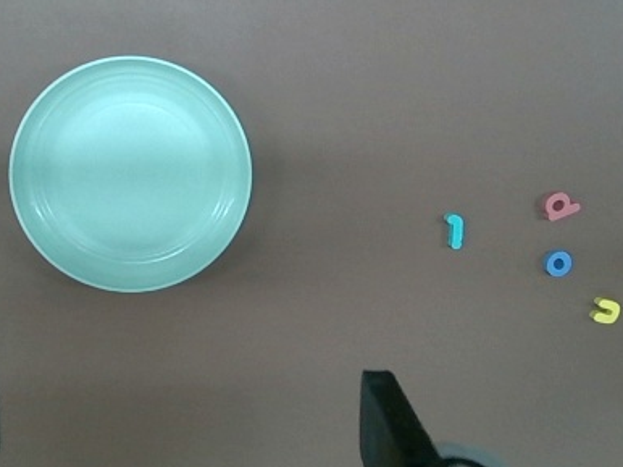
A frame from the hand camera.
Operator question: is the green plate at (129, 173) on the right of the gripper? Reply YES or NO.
NO
